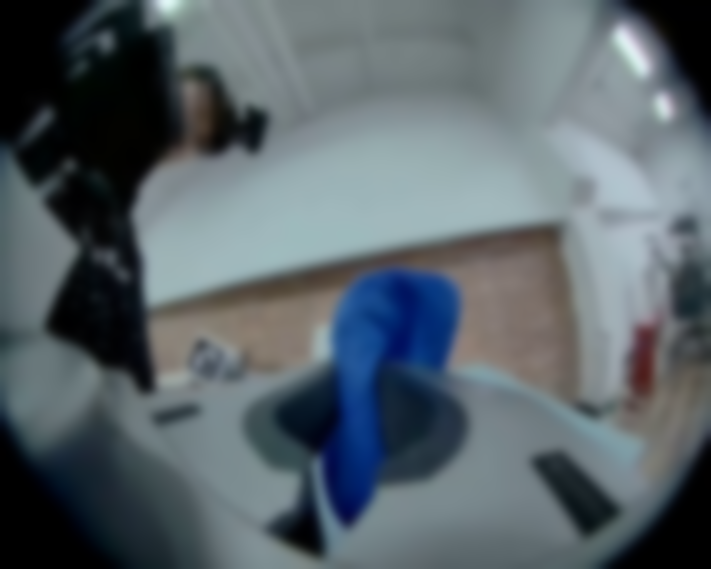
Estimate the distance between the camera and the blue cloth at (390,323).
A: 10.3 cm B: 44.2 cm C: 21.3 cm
A
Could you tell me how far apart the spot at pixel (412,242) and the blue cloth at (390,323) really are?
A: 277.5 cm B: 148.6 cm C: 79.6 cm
C
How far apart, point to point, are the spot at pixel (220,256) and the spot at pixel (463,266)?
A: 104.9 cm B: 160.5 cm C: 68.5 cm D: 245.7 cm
B
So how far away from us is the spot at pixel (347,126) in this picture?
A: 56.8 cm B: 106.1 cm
B
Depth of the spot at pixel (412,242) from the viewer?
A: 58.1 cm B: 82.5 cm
B
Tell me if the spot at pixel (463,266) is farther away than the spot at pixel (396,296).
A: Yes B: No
A
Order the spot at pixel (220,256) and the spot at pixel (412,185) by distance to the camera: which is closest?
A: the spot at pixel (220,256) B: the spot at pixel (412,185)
B
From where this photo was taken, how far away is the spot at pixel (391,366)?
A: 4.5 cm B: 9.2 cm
B
